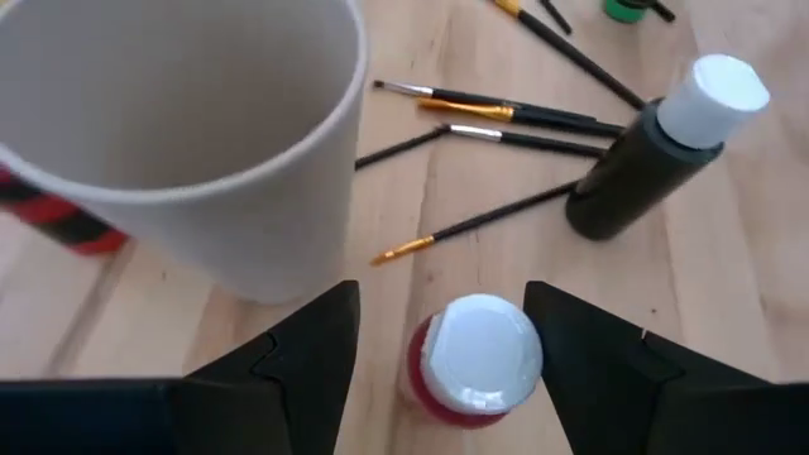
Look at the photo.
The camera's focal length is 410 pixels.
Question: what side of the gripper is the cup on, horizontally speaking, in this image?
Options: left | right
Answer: left

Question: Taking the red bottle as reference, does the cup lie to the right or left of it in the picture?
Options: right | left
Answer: left

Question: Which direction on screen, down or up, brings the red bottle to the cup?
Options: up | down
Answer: up

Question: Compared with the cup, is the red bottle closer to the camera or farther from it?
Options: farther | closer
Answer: closer

